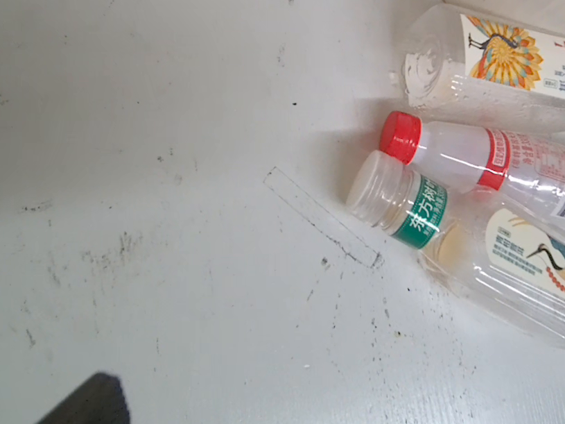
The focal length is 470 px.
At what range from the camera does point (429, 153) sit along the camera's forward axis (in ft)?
0.91

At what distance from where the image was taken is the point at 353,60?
11.88 inches

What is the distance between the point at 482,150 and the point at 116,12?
0.23 metres

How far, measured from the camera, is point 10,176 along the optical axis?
0.807 feet

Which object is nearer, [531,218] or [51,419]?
[51,419]

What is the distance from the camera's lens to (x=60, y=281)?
24.8 cm

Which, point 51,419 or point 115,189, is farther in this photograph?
point 115,189

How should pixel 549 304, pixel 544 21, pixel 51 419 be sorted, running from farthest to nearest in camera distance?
pixel 544 21, pixel 549 304, pixel 51 419

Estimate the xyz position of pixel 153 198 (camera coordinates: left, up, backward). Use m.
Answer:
(0.066, 0.009, -0.262)

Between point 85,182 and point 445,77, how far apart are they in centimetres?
20.2

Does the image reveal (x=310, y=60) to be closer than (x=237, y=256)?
No

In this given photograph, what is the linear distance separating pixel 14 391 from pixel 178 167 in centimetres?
11.6

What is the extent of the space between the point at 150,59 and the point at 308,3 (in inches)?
4.24

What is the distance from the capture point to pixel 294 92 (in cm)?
28.8

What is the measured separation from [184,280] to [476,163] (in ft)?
0.60

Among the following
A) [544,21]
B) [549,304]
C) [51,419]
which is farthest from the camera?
[544,21]

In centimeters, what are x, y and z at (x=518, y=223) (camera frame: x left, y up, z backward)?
(-13.7, -0.6, -25.4)

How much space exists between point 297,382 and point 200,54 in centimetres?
18.3

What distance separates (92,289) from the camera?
0.25m

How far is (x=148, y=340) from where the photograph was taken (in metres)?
0.26

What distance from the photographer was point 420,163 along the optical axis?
28.0 cm

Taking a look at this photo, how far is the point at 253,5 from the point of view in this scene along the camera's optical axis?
0.938 feet

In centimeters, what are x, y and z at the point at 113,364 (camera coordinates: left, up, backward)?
(7.8, -6.6, -25.2)
